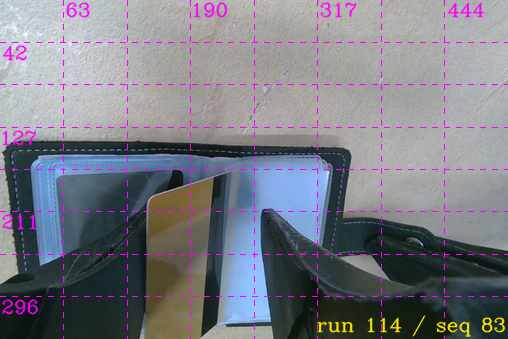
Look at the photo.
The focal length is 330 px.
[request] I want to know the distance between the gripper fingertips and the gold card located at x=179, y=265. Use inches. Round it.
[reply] 1
